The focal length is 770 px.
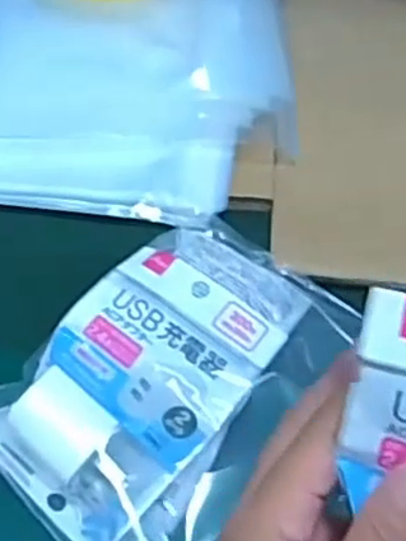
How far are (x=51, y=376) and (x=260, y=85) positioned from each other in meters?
0.241

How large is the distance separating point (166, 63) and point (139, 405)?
23.5 centimetres

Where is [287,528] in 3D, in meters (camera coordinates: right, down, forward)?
(0.027, 0.085, 0.276)

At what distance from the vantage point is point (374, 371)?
266 mm

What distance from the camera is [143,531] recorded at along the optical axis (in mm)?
375

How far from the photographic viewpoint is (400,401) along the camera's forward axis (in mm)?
268

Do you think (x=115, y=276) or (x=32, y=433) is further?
(x=115, y=276)

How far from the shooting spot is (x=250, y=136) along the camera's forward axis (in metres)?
0.489

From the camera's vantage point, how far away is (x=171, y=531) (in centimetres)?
37.8

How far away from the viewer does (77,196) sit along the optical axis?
0.472 metres

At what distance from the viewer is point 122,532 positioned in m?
0.369

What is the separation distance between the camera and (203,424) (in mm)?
383

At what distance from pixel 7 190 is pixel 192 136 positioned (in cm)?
12.1

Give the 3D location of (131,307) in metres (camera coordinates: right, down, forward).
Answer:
(-0.038, 0.019, 0.411)

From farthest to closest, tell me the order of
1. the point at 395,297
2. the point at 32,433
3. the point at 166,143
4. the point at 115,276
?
1. the point at 166,143
2. the point at 115,276
3. the point at 32,433
4. the point at 395,297

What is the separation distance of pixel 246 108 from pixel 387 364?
27.0 centimetres

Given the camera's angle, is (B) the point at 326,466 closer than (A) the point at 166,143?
Yes

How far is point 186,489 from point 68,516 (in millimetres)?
57

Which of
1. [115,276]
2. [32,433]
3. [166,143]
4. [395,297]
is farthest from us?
[166,143]

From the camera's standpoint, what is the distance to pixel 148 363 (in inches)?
15.61

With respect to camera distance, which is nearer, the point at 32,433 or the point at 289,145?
the point at 32,433

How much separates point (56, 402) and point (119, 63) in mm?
236

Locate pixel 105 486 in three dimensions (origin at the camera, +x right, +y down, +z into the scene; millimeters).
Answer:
(-46, 98, 373)
